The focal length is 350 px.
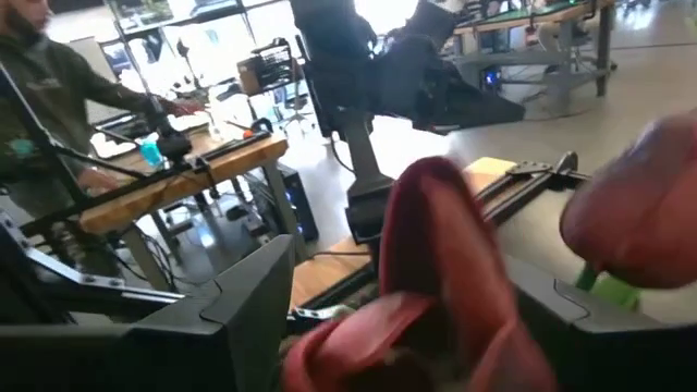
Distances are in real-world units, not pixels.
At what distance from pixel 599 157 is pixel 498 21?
1.553 metres

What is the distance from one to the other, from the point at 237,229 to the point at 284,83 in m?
2.132

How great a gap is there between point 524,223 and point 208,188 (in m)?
1.081

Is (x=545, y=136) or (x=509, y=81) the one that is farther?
(x=509, y=81)

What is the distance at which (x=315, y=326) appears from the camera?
1.414ft

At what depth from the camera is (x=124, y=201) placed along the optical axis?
1.197 metres

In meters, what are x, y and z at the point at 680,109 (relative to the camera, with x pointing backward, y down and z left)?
(-2.522, -0.597, -2.397)

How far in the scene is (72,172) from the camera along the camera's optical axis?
123.1 centimetres

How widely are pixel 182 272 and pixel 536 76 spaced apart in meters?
3.179

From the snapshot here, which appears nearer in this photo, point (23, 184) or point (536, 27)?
point (23, 184)

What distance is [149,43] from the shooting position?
12.920ft

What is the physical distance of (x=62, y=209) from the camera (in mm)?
1225

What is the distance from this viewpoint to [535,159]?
2443 mm

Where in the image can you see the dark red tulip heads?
(437, 250)

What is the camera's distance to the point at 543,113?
3.085 m

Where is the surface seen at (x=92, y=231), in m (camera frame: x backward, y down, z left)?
(-1.141, 0.126, 0.826)

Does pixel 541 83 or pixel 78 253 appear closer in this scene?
pixel 78 253

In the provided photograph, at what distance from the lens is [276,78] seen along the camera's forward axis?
3.673m
